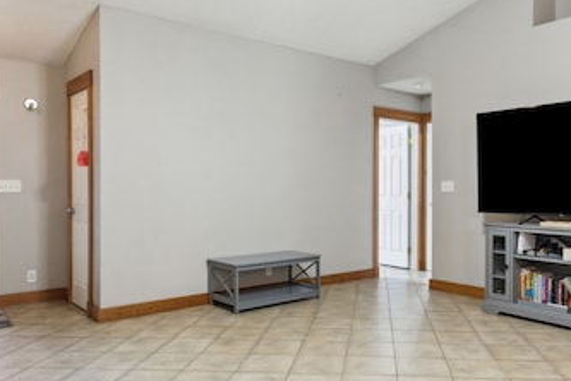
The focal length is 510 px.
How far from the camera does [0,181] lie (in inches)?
201

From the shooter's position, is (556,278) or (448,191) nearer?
(556,278)

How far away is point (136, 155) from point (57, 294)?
6.07ft

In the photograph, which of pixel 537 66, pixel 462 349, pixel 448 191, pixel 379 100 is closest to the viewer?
pixel 462 349

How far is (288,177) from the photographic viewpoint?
17.8 ft

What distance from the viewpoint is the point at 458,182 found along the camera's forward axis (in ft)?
16.5

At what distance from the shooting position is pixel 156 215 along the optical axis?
4605mm

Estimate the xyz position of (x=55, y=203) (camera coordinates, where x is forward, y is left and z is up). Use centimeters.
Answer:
(534, 221, -12)

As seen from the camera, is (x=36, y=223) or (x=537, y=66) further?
(x=36, y=223)

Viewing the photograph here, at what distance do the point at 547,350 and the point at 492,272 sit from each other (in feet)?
3.52

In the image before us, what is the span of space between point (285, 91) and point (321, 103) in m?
0.48

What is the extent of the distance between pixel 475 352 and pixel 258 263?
205 centimetres

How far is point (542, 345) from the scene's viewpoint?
135 inches

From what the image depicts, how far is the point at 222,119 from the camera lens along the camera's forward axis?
496 cm

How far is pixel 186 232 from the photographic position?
476 cm

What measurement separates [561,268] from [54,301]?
4755 mm

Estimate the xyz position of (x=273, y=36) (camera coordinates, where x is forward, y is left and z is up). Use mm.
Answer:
(5119, 94, 1520)

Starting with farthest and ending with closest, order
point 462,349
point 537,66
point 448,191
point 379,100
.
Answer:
point 379,100, point 448,191, point 537,66, point 462,349

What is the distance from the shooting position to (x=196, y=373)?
320cm

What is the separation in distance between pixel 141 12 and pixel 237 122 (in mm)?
1254

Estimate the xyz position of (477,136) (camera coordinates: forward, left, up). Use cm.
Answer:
(460, -181, 51)

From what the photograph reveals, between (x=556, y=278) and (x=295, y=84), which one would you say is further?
(x=295, y=84)

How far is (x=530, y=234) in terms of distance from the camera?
4121mm
